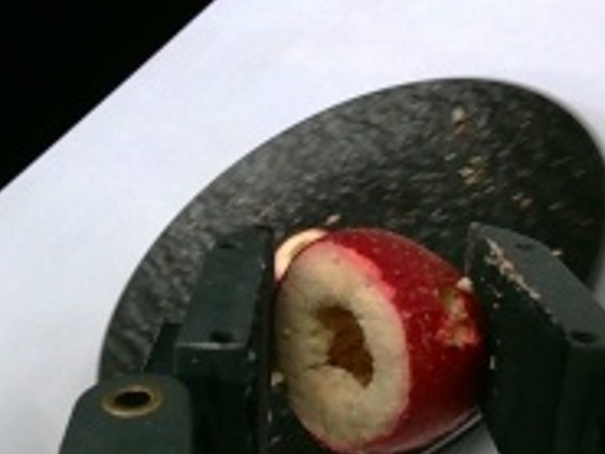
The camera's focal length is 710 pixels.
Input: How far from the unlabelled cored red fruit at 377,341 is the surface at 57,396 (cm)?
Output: 28.5
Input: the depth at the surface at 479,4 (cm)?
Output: 40.1
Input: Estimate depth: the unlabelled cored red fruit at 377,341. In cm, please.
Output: 8.7
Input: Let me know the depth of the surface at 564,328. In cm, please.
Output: 7.1
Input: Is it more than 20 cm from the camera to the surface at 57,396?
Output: yes
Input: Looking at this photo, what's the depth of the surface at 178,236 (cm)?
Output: 33.9
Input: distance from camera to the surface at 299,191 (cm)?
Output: 33.0
